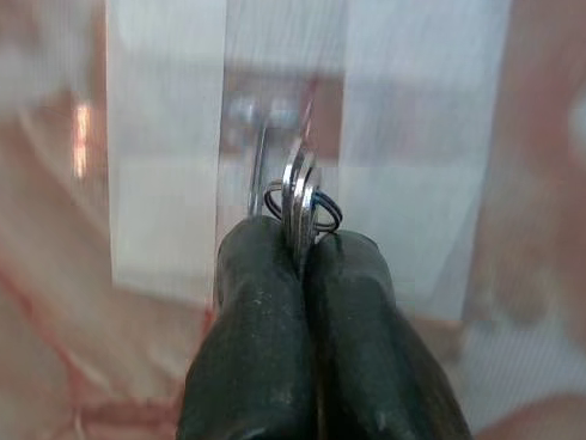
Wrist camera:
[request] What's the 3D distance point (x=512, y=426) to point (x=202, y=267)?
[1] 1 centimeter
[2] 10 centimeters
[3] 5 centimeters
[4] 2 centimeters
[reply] 2
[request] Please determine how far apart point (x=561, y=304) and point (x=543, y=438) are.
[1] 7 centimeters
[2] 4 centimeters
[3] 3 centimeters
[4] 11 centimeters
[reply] 2
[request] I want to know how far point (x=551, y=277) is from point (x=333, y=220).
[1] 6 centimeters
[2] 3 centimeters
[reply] 1
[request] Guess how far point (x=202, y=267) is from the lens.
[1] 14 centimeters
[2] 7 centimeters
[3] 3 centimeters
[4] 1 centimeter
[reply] 1
